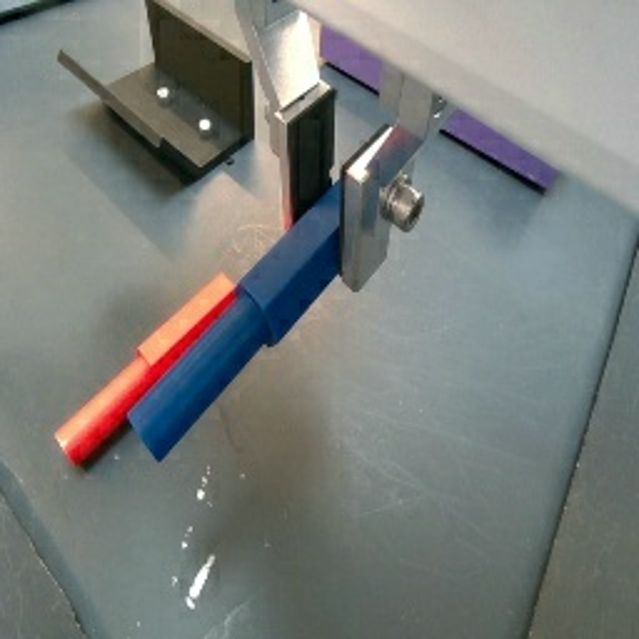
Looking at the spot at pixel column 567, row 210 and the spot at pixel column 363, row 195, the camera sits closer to the spot at pixel column 363, row 195.
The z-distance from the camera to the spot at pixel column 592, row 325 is two hundred fifty-one millimetres.
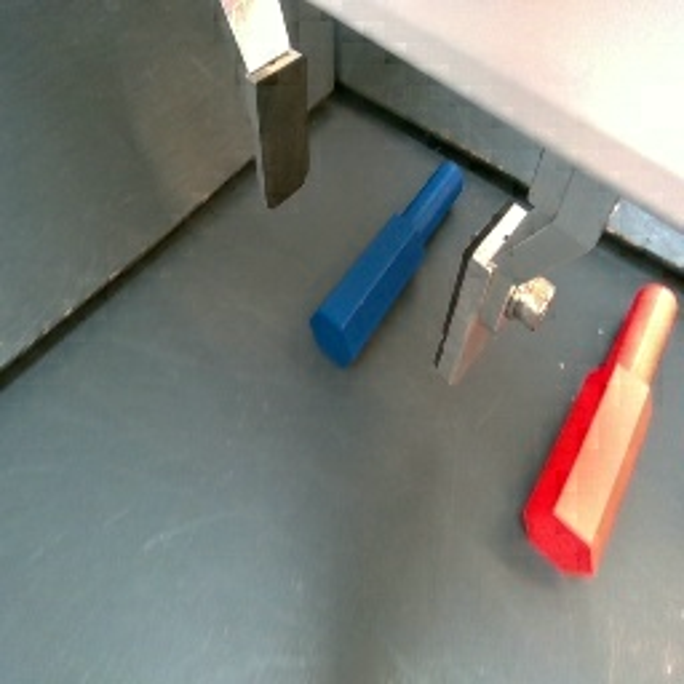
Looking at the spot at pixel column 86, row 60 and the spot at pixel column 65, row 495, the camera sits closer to the spot at pixel column 65, row 495.
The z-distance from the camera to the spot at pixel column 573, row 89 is sixty-two millimetres.
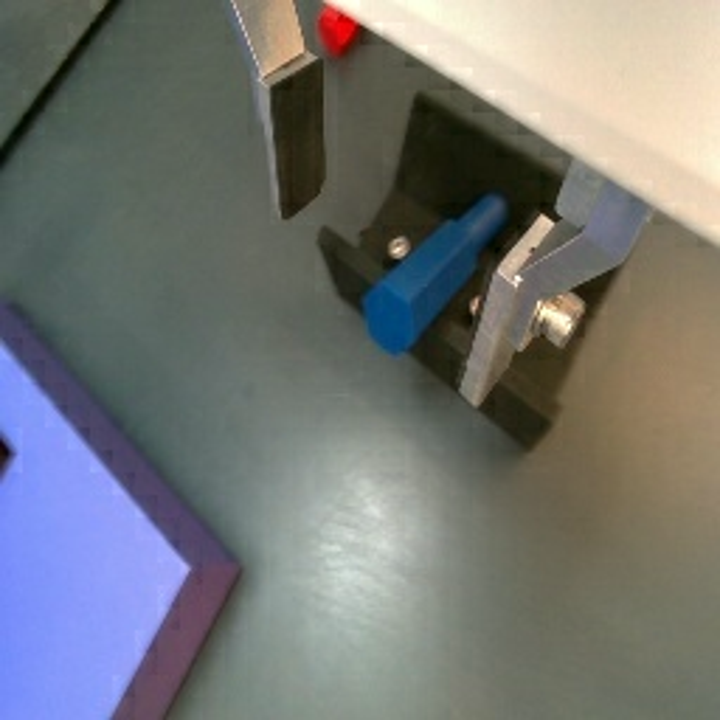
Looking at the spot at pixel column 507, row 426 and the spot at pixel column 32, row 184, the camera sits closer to the spot at pixel column 507, row 426.
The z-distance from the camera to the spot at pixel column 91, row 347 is two hundred seventy-seven millimetres.
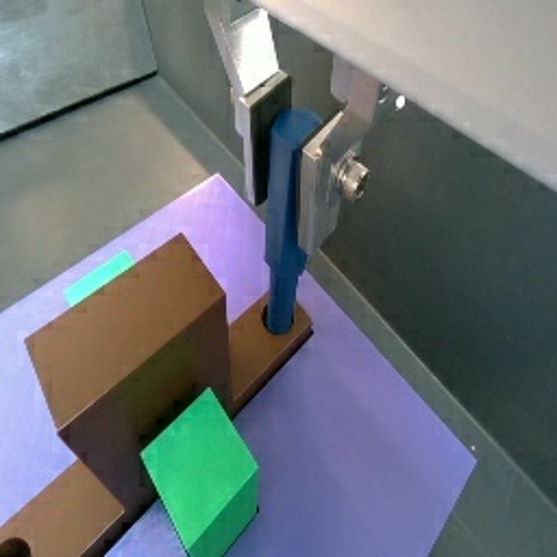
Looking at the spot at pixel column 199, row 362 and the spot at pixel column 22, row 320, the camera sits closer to the spot at pixel column 199, row 362.
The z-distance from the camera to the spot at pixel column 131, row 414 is one hundred eighteen millimetres.
